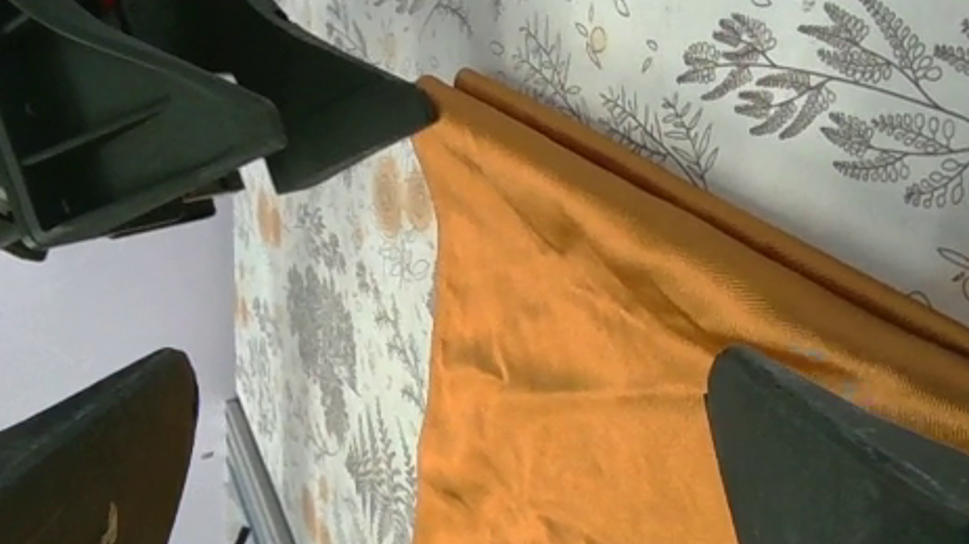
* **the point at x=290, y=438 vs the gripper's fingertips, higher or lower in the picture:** lower
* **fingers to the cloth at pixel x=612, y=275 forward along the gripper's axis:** 7.4 centimetres
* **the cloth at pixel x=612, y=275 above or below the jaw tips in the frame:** above
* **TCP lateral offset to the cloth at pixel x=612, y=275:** 4.4 centimetres right
